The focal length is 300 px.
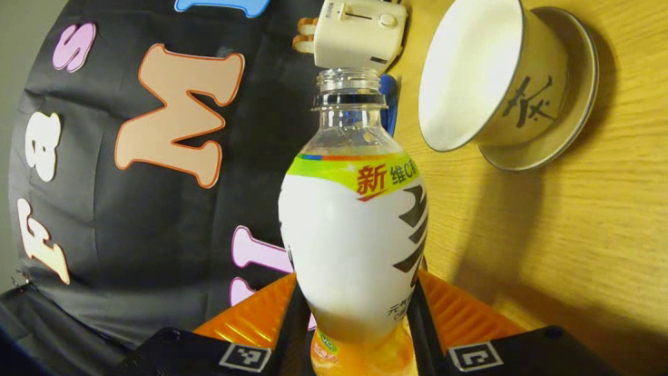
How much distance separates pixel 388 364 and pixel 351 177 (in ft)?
0.353

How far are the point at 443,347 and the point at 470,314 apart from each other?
2.2 centimetres

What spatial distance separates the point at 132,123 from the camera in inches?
24.27

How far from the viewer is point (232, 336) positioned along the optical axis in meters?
0.083

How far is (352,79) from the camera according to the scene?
92 mm

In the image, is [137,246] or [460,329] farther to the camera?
[137,246]

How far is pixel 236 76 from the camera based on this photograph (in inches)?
25.22

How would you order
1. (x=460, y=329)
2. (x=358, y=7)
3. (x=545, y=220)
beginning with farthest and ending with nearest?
(x=358, y=7)
(x=545, y=220)
(x=460, y=329)

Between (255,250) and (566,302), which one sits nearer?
(566,302)

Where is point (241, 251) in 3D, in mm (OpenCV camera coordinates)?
(-217, 172, 649)

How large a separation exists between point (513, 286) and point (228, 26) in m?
0.845

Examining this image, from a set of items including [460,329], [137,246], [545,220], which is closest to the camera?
[460,329]

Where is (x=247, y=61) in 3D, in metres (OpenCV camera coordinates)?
(-0.226, -0.354, 0.645)

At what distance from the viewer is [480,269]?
0.157m

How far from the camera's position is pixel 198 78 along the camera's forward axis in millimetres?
631

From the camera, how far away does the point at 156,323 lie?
0.631 m

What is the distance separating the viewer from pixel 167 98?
624mm

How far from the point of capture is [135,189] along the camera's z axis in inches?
24.63

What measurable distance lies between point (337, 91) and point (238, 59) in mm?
683

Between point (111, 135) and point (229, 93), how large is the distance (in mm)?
377

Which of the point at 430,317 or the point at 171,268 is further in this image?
the point at 171,268

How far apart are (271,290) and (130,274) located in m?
0.779

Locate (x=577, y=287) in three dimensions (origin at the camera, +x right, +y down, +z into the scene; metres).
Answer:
(0.098, 0.052, 0.082)
